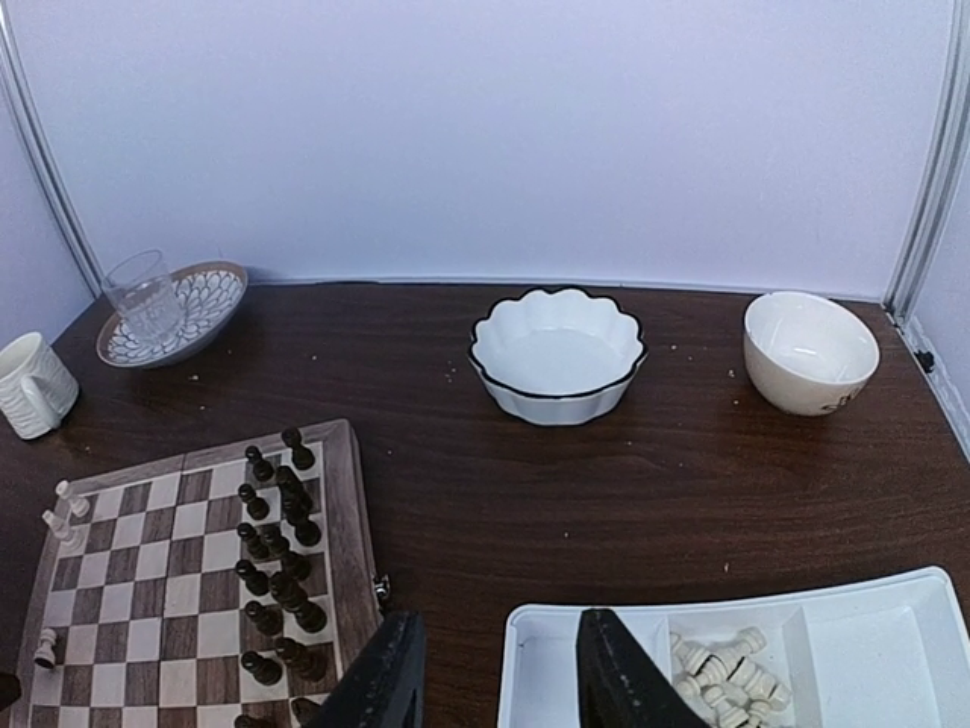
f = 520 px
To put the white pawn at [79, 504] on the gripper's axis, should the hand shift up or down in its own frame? down
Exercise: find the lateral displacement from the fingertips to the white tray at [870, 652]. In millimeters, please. 227 mm to the right
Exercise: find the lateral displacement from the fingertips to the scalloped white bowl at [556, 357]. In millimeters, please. 53 mm to the right
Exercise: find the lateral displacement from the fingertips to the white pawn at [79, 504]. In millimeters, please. 336 mm to the left
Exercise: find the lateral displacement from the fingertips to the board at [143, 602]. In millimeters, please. 233 mm to the left
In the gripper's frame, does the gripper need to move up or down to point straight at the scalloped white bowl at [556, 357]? down
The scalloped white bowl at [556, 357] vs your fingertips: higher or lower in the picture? higher
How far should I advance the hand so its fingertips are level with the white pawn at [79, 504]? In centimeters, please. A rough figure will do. 17 cm
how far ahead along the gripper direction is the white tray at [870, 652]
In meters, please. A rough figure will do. 0.07 m
